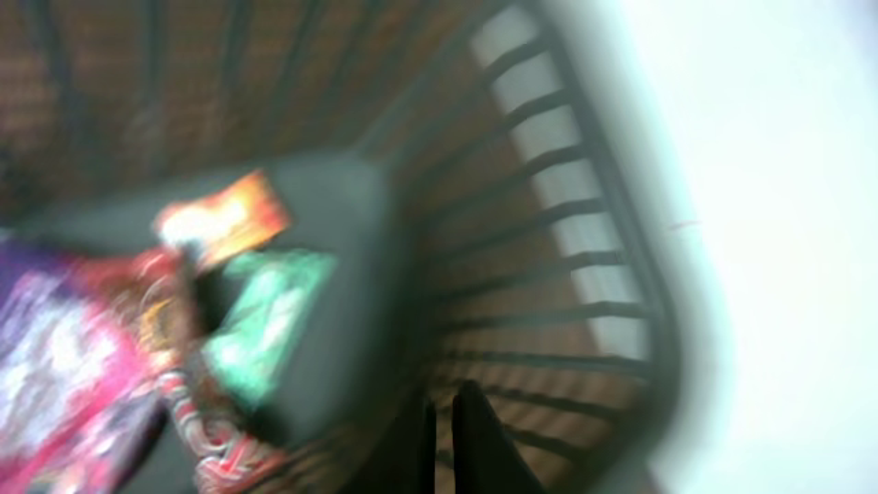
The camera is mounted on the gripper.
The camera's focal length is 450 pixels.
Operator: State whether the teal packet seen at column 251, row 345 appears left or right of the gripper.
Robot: left
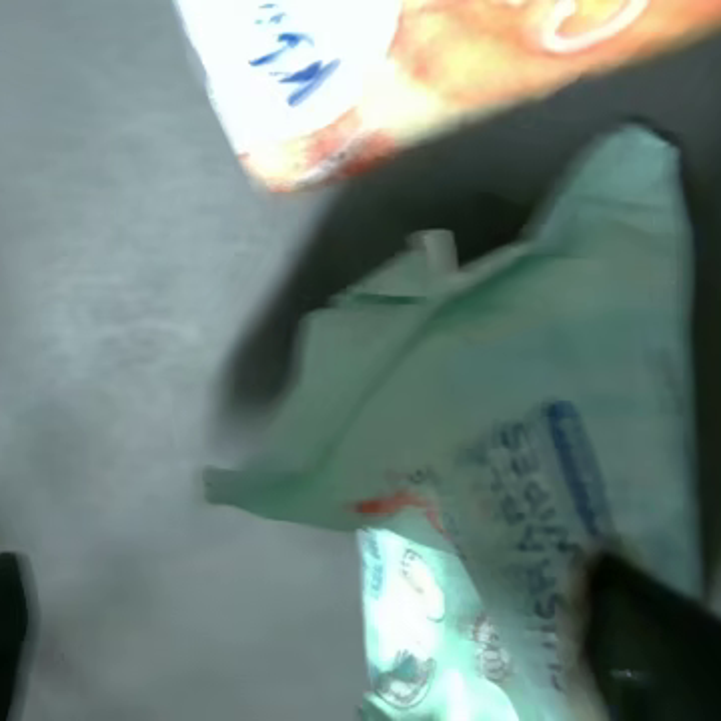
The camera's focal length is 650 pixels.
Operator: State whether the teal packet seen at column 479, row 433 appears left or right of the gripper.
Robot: right
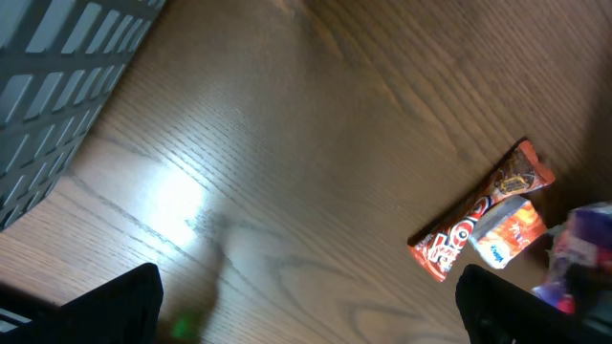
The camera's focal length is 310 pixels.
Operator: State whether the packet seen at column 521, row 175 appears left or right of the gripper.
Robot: right
